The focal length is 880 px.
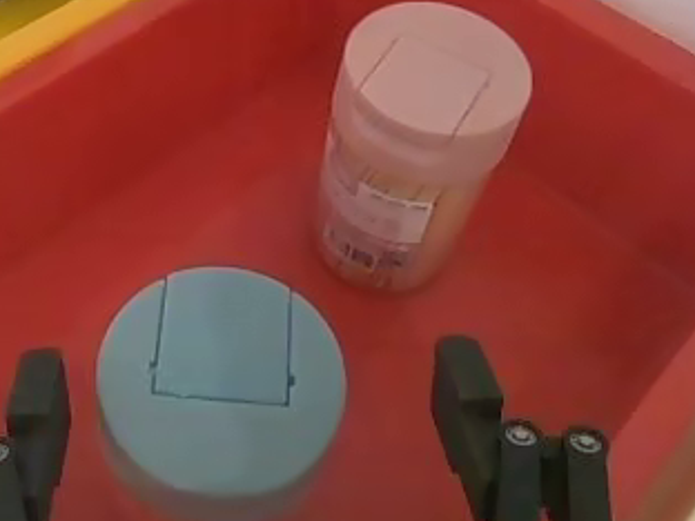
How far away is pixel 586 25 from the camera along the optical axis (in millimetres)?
274

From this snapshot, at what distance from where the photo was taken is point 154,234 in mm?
281

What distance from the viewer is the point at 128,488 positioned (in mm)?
171

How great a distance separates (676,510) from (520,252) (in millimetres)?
89

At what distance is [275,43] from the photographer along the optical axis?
0.305 metres

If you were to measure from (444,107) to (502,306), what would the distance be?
0.088 meters

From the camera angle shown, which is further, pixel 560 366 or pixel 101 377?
pixel 560 366

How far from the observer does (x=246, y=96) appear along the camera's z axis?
1.024 feet

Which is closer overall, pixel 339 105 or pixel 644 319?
pixel 339 105

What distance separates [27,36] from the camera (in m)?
0.229

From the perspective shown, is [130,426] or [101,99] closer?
[130,426]

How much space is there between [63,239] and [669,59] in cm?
19.4

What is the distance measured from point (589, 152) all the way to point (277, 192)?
0.338ft

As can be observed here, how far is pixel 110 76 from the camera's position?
24.2 centimetres

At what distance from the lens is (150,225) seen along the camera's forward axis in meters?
0.283

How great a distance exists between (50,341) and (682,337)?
0.170 metres

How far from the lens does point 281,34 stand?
0.304 metres

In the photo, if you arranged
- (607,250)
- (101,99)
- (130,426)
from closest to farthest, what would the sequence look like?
(130,426), (101,99), (607,250)

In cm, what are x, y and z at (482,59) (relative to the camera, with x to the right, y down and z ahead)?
(3.5, -5.3, 23.4)

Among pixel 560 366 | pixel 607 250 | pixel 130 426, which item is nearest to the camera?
pixel 130 426

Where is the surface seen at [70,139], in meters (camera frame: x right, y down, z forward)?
(-0.081, -0.035, 0.246)

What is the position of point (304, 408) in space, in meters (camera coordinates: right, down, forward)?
(-0.009, 0.028, 0.169)

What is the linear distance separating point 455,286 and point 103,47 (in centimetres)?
13.5
